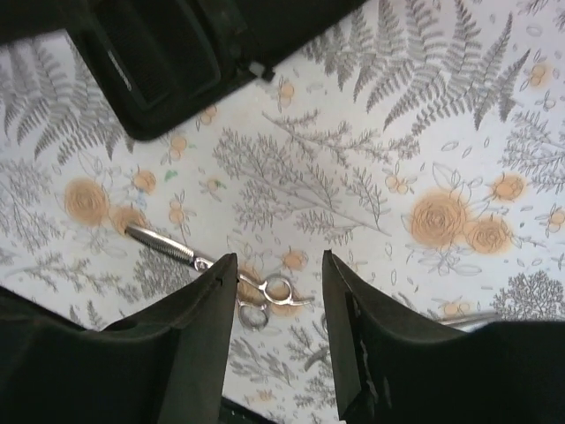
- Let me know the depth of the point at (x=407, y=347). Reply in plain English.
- About 1.8 inches from the camera.
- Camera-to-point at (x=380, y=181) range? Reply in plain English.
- About 10.5 inches from the camera.
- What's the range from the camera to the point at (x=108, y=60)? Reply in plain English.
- About 10.1 inches from the camera.
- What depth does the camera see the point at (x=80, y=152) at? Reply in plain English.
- The point at (x=80, y=152) sits about 11.2 inches away.
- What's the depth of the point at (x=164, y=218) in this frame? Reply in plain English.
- It's roughly 11.4 inches from the lens.
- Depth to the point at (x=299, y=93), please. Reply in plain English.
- About 10.2 inches.
